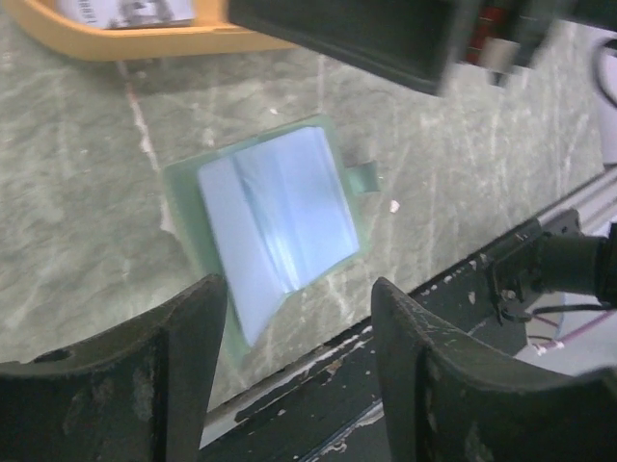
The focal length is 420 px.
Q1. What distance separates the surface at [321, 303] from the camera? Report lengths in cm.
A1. 29.4

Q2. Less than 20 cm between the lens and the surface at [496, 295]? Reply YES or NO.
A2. NO

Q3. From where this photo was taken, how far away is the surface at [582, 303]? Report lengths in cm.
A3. 41.7

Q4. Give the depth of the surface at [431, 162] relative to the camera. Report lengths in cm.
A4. 36.0

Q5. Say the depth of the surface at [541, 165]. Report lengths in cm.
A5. 47.3

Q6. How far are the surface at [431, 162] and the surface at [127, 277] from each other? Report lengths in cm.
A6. 26.0

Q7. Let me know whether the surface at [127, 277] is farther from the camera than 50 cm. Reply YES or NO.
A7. NO

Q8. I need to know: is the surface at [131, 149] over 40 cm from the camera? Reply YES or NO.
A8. NO

